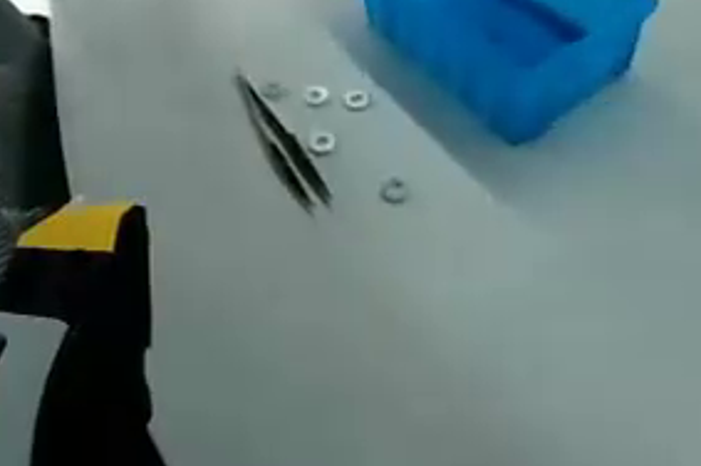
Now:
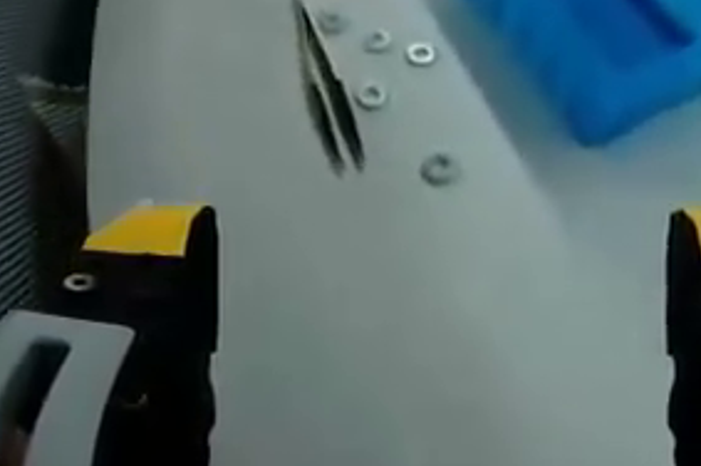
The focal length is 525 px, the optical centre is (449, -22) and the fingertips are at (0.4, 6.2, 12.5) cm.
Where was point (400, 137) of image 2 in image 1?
[354, 172]
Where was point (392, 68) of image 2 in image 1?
[335, 116]
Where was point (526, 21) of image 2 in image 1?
[441, 53]
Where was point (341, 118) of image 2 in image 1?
[302, 167]
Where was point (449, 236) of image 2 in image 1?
[415, 244]
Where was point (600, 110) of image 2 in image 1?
[522, 114]
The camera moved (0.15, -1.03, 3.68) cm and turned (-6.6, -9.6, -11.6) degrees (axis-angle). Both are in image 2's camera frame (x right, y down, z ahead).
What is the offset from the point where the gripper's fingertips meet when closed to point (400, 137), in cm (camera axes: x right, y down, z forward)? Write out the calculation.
In image 1: (354, 172)
Lens distortion: too large to triangulate
Depth by eye ≈ 23.2 cm
Right of the camera ≈ -2.3 cm
Down from the camera ≈ 7.3 cm
Offset = (right, down, depth) − fingertips = (-2.3, 7.3, 23.2) − (0.4, 6.2, 12.5) = (-2.7, 1.1, 10.7) cm
Is that point where the fingertips would close? no
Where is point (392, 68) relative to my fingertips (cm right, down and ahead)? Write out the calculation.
In image 1: (335, 116)
Lens distortion: too large to triangulate
Depth by eye ≈ 26.5 cm
Right of the camera = (x − centre x) × depth / focal length = (392 − 449) × 26.5 / 525 = -2.9 cm
Down from the camera = (y − centre y) × depth / focal length = (68 − (-22)) × 26.5 / 525 = 4.5 cm
Offset = (right, down, depth) − fingertips = (-2.9, 4.5, 26.5) − (0.4, 6.2, 12.5) = (-3.3, -1.7, 14.0) cm
Is that point where the fingertips would close? no
